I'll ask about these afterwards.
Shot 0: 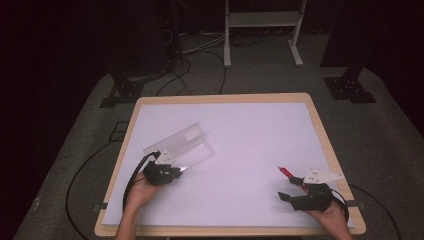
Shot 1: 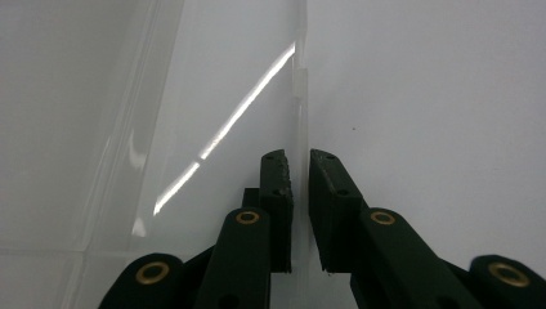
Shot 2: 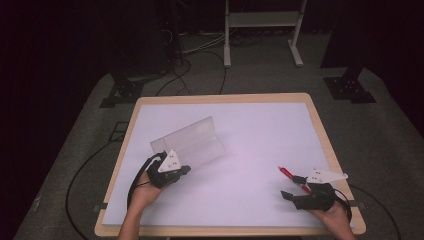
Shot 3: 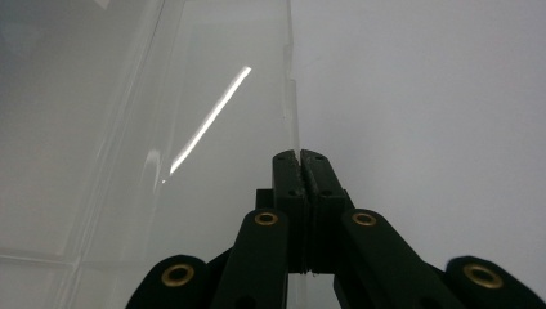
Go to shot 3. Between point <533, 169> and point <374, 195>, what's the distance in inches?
Point <533, 169> and point <374, 195> sit about 3 inches from each other.
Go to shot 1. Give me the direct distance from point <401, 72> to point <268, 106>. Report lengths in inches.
Measured in 3D, the distance from point <401, 72> to point <268, 106> is 3 inches.
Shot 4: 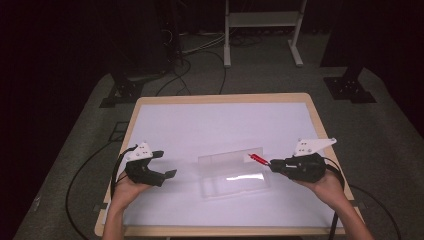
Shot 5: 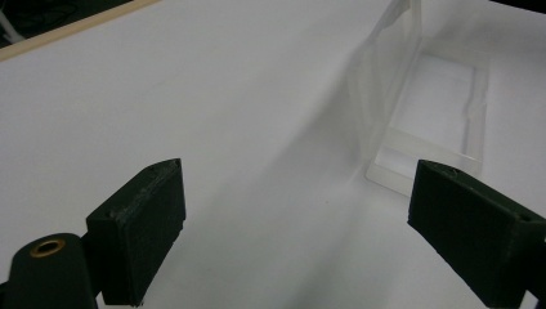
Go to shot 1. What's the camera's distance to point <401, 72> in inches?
The distance between the lens and point <401, 72> is 6 inches.
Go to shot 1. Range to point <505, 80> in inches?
The depth of point <505, 80> is 5 inches.
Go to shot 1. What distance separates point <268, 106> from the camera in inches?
The estimated depth of point <268, 106> from the camera is 5 inches.
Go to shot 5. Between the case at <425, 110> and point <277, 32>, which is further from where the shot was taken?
For point <277, 32> versus the case at <425, 110>, the deeper object is point <277, 32>.
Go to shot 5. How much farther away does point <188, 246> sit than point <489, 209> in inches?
Taking point <489, 209> as the reference, point <188, 246> is farther away by 4 inches.
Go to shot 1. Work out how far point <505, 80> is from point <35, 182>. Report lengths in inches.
The distance from point <505, 80> to point <35, 182> is 9 inches.
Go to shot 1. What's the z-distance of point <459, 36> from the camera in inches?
The distance from the camera to point <459, 36> is 6 inches.
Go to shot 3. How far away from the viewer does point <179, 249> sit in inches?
Point <179, 249> is at a depth of 7 inches.
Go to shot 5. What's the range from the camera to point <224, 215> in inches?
The estimated depth of point <224, 215> from the camera is 8 inches.
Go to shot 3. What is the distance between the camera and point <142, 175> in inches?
The camera is separated from point <142, 175> by 8 inches.
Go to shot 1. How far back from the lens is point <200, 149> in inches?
Looking through the camera, point <200, 149> is about 5 inches away.
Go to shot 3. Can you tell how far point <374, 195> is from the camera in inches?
The camera depth at point <374, 195> is 6 inches.
